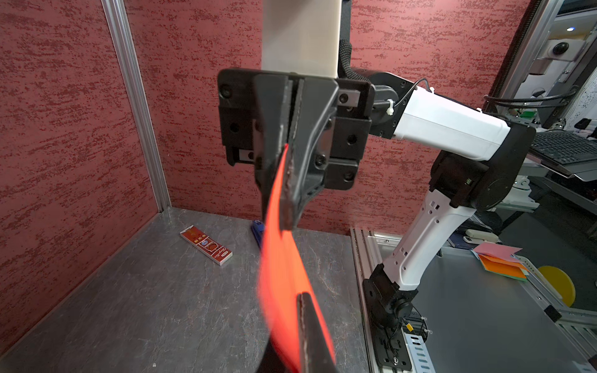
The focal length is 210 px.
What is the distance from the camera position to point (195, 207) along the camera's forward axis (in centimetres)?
83.4

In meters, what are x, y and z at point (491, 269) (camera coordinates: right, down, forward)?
(0.628, 0.256, 0.673)

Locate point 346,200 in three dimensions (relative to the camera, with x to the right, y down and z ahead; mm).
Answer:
(178, 50, 747)

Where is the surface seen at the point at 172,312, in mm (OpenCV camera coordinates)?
(-291, 282, 494)

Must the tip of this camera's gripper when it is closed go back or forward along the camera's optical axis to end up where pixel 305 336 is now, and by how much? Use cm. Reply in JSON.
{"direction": "back", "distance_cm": 2.6}

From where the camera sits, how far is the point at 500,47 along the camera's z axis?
1.685ft

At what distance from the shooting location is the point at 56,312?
471mm

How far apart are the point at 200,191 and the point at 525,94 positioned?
1.021 meters

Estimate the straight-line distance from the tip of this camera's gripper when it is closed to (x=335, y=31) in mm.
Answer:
143

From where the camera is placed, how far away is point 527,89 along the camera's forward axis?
534mm

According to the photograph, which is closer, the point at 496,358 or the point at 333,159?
the point at 333,159

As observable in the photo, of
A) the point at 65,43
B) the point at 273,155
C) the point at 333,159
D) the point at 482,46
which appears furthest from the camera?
the point at 482,46

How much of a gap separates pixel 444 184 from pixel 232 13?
2.032ft

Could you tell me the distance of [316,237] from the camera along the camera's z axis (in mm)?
746

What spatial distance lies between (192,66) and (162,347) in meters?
0.663

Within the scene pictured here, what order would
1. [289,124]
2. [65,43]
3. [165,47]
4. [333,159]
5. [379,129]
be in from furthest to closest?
[165,47] > [65,43] > [379,129] > [333,159] > [289,124]

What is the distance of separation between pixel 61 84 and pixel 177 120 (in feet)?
0.847

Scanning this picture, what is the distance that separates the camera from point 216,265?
611 millimetres

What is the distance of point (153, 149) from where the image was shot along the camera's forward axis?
2.371 ft

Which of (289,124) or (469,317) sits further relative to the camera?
(469,317)

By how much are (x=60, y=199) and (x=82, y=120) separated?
18.5 cm

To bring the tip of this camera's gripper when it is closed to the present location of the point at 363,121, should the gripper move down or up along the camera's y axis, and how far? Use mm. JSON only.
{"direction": "up", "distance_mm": 93}

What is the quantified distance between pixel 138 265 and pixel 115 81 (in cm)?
49.1

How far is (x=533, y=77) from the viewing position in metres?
0.519

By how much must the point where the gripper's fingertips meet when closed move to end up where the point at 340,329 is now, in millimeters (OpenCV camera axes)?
(104, 269, 400)

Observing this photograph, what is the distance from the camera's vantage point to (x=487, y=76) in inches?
21.40

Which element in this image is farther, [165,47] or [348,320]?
[165,47]
